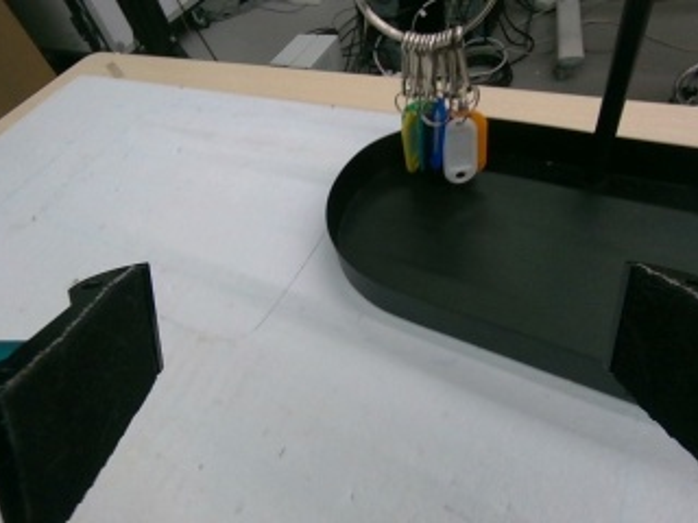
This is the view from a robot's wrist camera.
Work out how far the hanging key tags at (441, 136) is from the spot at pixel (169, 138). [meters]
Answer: 0.281
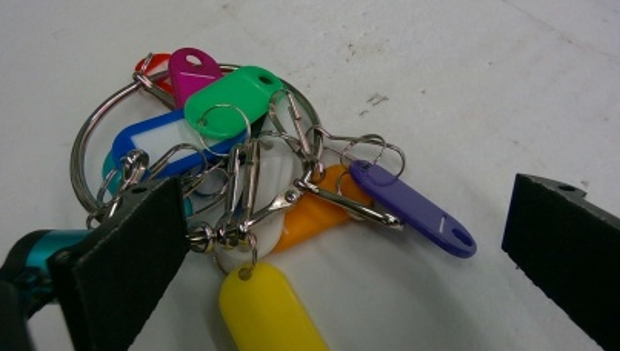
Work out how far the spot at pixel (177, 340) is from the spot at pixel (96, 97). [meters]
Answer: 0.112
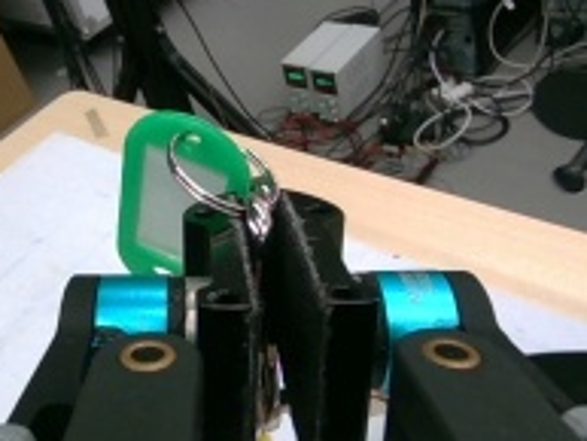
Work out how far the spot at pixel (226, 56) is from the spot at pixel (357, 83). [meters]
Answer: 0.547
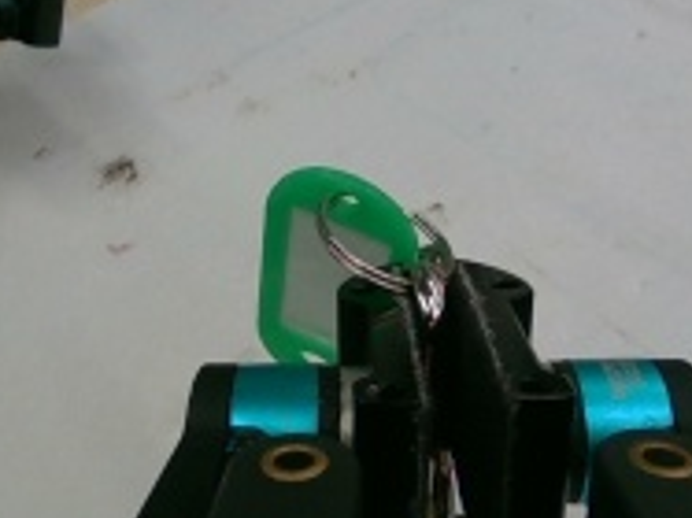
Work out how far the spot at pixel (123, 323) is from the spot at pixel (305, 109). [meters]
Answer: 0.147
